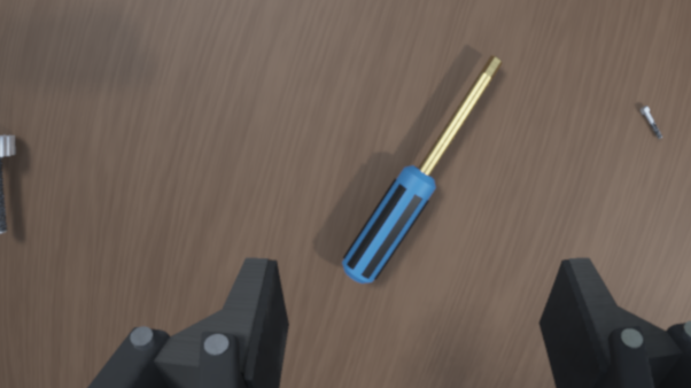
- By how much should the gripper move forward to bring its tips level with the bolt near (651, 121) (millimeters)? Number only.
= 135
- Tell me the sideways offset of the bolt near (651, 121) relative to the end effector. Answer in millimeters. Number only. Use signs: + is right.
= +136
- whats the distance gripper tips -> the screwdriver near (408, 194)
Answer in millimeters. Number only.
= 117
